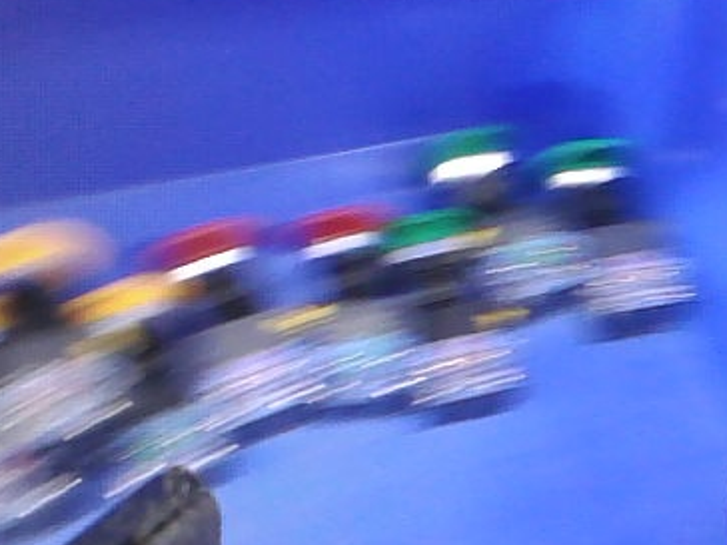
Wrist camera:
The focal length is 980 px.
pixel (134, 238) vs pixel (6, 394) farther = pixel (134, 238)
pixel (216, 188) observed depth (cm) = 41.1
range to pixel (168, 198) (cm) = 40.7
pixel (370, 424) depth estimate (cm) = 37.0
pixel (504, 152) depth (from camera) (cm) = 40.0
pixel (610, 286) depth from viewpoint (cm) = 37.1
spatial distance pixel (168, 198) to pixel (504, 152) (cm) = 13.7
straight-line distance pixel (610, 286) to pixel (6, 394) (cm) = 21.3
